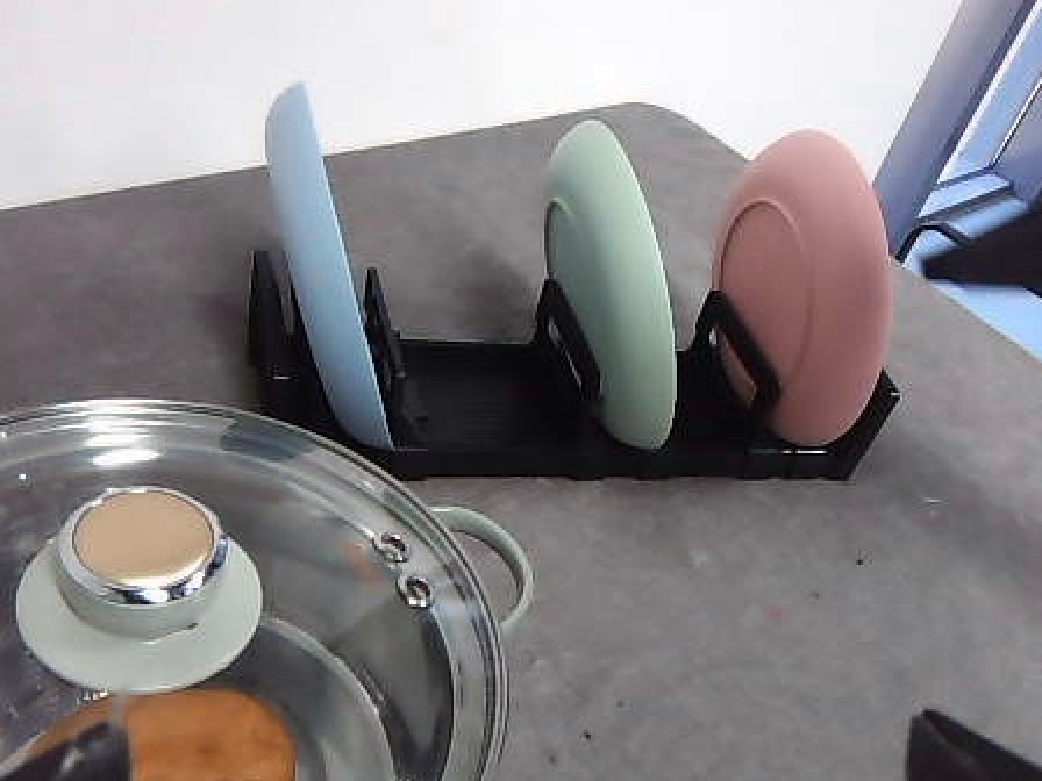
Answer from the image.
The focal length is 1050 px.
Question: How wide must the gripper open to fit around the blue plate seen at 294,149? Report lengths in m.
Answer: 0.03 m

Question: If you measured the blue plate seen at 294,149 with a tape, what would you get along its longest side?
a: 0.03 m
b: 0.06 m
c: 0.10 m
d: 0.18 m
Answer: d

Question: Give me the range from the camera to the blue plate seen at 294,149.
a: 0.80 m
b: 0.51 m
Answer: b

